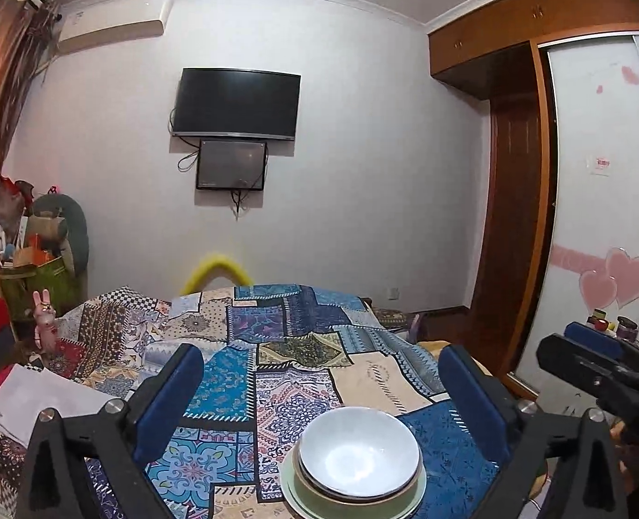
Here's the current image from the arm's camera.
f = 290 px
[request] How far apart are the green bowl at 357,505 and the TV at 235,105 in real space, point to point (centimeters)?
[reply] 167.9 centimeters
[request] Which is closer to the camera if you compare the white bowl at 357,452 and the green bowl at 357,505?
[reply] the green bowl
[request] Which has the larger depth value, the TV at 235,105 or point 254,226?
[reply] point 254,226
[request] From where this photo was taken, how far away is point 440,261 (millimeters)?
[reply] 2151 millimeters
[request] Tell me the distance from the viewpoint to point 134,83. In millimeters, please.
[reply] 1194 millimeters
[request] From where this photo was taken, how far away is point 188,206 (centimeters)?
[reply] 148.8 centimeters
